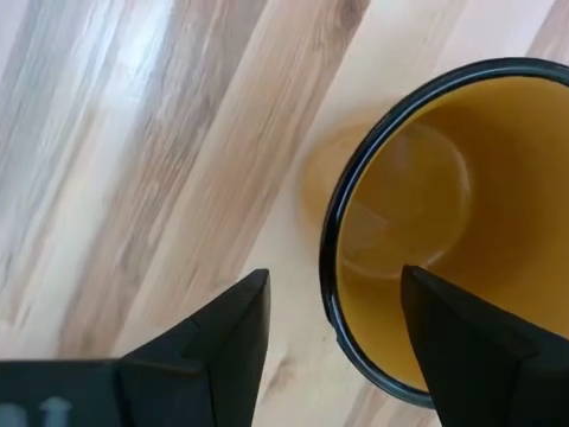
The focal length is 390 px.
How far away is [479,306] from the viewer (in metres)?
0.077

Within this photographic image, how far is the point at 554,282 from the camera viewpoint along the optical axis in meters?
0.146

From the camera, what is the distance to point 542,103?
123 mm

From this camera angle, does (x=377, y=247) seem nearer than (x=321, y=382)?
Yes

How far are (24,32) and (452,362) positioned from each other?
0.204 meters

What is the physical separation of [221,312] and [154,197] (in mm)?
129

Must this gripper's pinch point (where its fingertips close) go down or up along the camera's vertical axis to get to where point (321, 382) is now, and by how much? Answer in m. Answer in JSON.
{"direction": "down", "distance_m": 0.081}

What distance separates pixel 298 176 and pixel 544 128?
11.0 centimetres

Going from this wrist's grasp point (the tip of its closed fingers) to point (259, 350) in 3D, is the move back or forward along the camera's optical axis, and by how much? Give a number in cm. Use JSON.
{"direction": "back", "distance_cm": 2.1}

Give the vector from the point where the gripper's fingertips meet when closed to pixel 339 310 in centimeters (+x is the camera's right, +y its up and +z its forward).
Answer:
(0.2, -0.7, 0.1)

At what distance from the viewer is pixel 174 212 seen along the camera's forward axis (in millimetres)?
194

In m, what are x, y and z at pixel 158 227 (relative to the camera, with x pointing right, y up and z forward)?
(-0.063, -0.007, 0.194)

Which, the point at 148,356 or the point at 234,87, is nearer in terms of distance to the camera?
the point at 148,356

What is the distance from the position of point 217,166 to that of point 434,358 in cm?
13.9

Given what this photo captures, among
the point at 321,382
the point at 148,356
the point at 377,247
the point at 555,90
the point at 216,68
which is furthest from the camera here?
the point at 321,382

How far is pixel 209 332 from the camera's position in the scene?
0.221ft

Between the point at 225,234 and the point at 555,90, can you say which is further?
the point at 225,234

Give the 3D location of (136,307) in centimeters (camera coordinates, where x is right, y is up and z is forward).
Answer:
(-7.6, -4.9, 20.1)

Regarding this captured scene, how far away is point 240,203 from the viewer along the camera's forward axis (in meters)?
0.199

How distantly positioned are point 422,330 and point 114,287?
161 millimetres

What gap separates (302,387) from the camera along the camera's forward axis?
8.90 inches

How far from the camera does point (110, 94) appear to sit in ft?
0.588

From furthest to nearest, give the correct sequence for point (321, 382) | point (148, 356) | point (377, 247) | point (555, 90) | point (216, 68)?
1. point (321, 382)
2. point (377, 247)
3. point (216, 68)
4. point (555, 90)
5. point (148, 356)

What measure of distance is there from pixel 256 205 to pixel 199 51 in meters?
0.078

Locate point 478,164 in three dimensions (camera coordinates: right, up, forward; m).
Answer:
(0.096, 0.024, 0.186)

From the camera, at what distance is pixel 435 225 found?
205mm

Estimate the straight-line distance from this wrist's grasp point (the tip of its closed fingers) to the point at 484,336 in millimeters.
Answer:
49
